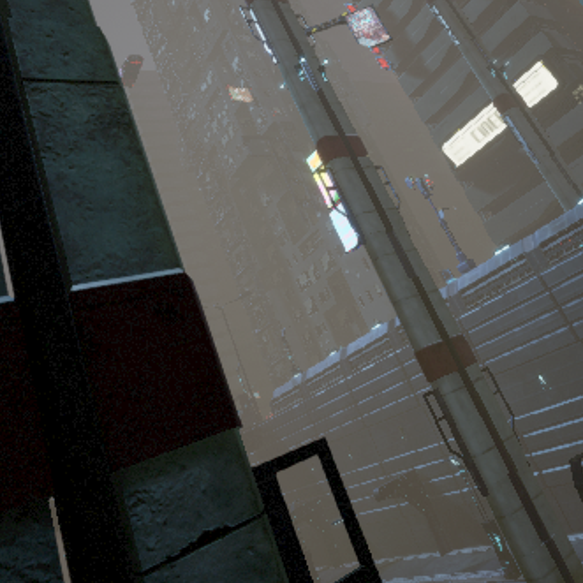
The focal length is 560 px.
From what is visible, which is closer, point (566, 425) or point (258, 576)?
point (258, 576)

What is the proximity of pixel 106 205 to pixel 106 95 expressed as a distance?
105 centimetres

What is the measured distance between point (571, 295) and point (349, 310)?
3755 centimetres

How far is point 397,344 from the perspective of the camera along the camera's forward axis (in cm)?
3954

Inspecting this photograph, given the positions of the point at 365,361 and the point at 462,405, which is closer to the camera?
the point at 462,405

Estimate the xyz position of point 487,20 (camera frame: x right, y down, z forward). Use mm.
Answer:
(15507, -21621, 42097)

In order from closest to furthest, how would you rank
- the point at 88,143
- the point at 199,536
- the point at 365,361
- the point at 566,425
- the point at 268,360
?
the point at 199,536, the point at 88,143, the point at 566,425, the point at 365,361, the point at 268,360

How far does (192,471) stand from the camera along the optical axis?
3573 millimetres

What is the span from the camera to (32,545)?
3.02m

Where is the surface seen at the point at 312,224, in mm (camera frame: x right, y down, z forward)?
(2485, -8588, 68098)

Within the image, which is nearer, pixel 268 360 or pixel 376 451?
pixel 376 451

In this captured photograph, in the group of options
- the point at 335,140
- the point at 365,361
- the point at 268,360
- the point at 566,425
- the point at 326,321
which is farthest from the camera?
the point at 268,360

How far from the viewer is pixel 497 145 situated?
140 feet

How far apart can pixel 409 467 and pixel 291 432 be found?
1290cm

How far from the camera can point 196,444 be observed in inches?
144

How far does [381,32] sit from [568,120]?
19.4m

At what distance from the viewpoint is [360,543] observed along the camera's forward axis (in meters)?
4.35

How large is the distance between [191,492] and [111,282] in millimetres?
1368

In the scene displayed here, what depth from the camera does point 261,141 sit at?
64.4 meters

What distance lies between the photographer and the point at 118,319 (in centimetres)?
365

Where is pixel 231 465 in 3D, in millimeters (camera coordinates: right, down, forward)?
(-378, 1031, 3710)

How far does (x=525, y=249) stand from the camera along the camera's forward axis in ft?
102

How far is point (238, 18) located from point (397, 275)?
6149 cm
